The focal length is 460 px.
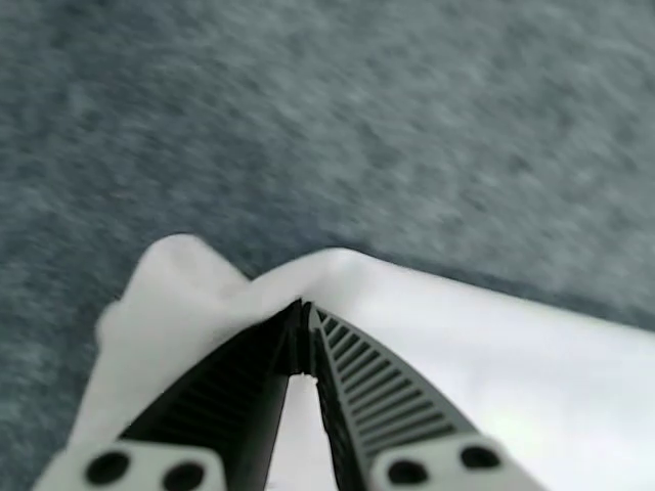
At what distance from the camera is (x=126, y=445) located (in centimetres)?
7.5

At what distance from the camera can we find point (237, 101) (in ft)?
0.49

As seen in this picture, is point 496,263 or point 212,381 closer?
point 212,381

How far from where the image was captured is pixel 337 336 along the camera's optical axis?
0.385 ft

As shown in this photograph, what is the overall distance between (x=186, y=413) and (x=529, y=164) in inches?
5.17

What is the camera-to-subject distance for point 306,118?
0.494 ft

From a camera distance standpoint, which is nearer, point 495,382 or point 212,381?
point 212,381

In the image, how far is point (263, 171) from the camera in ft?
0.50

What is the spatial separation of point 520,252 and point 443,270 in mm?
27

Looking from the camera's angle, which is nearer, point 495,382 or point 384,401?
point 384,401

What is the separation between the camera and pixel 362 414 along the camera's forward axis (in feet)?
0.29

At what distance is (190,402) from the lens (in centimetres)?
9.2

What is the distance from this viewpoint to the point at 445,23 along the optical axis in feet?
0.49

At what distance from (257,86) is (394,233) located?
66mm

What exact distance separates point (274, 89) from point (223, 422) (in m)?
0.10

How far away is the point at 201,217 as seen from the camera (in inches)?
6.05

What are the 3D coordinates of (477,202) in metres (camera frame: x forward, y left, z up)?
(0.157, -0.053, 0.014)

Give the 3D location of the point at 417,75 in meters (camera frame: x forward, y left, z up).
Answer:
(0.151, -0.031, 0.054)

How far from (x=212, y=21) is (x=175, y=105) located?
0.092ft

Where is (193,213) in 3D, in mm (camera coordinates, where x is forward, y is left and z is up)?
(153, 41, 9)

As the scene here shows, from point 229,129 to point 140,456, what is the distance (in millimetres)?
104
